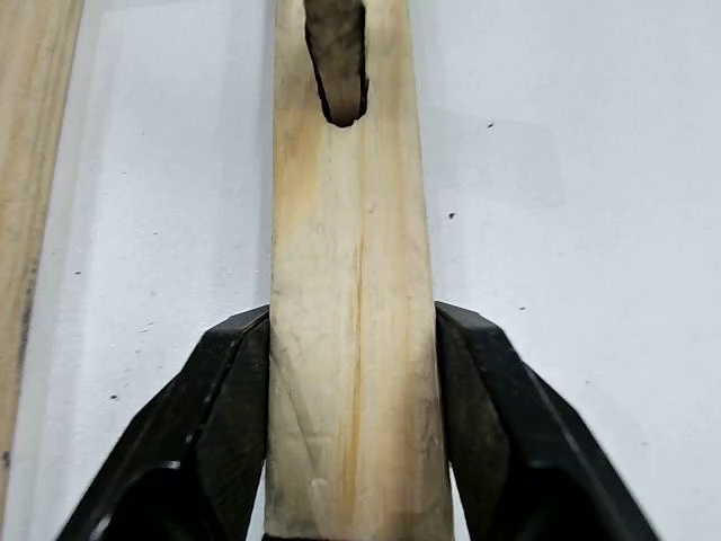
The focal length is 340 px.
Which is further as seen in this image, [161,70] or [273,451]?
[161,70]

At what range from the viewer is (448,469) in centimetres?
7.6

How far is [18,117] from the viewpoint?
102 mm

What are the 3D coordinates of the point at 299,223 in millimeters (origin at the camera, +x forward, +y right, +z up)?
(86, -15, 17)

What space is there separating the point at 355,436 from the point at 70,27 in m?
0.168

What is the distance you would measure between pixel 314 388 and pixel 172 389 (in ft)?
0.094

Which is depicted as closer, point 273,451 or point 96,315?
point 273,451

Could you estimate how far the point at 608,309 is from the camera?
0.354ft

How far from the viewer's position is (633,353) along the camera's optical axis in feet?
0.343

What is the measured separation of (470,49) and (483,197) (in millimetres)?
58

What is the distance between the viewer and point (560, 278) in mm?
110

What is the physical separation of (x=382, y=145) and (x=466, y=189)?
0.134 ft

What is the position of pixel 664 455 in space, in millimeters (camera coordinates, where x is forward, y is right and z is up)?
(98, 89, -47)

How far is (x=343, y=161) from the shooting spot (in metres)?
0.089

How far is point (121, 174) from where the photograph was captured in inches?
4.54

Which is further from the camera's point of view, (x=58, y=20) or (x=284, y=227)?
(x=58, y=20)

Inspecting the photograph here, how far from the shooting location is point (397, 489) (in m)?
0.072

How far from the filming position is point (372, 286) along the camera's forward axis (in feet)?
0.270

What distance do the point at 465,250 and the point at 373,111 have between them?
2.02 inches

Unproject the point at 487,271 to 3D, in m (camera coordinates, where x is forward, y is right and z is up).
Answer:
(0.111, 0.042, 0.007)

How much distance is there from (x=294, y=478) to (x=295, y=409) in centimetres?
1.4
